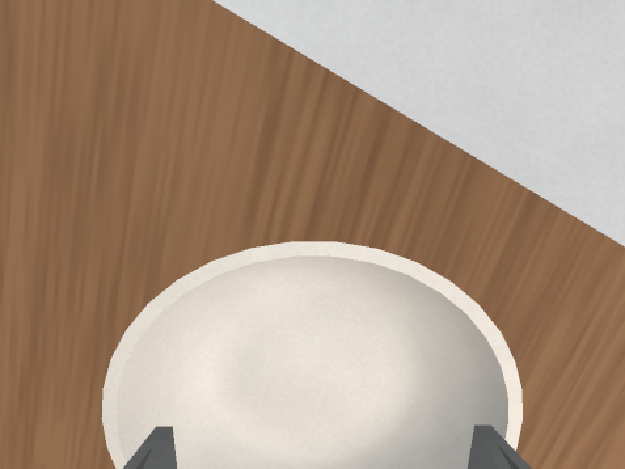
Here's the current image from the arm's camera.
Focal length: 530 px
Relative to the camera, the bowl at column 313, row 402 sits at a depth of 137 mm.
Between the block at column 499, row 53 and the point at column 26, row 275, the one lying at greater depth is the point at column 26, row 275.
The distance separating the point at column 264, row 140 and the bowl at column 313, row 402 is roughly 68 mm.
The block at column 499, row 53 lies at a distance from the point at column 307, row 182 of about 52 mm.
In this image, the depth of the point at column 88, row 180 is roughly 119 mm.
